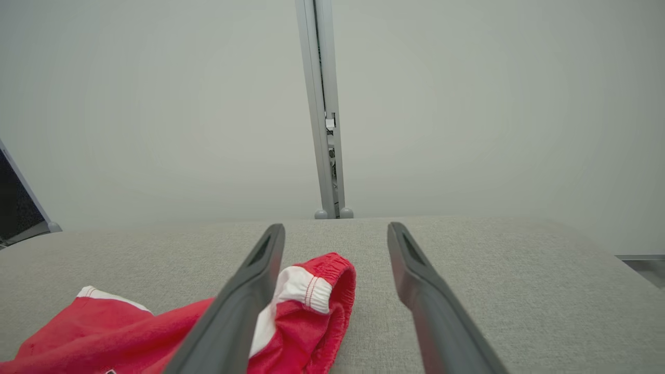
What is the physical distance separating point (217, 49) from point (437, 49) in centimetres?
49.0

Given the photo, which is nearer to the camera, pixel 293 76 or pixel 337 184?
pixel 293 76

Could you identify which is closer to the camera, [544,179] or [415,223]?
[415,223]

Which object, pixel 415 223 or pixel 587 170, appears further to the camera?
pixel 587 170

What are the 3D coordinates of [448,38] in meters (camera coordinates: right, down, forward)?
(0.246, -0.357, 0.532)

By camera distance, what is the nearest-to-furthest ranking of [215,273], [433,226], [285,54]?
1. [215,273]
2. [433,226]
3. [285,54]

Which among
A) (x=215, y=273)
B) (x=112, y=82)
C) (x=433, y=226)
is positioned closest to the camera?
(x=215, y=273)

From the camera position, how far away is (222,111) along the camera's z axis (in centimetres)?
64.5

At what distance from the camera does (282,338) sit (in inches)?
7.47

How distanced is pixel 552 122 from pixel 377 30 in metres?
0.45

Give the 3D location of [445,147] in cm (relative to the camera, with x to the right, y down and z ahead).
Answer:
(28.2, -14.9, 63.2)

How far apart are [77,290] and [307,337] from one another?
32.9 centimetres

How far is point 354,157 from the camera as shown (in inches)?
26.57

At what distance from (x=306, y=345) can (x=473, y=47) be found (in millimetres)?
643

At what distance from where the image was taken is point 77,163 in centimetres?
75.0

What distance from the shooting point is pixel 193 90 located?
628 millimetres

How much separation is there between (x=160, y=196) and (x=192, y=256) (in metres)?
0.54

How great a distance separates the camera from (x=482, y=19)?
1.668 ft

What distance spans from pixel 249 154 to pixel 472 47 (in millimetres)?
578

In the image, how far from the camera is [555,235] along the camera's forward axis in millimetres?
358

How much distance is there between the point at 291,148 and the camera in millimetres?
671

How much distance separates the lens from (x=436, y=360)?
0.203 feet

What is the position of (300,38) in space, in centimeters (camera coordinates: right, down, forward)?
(-6.9, -37.2, 55.9)
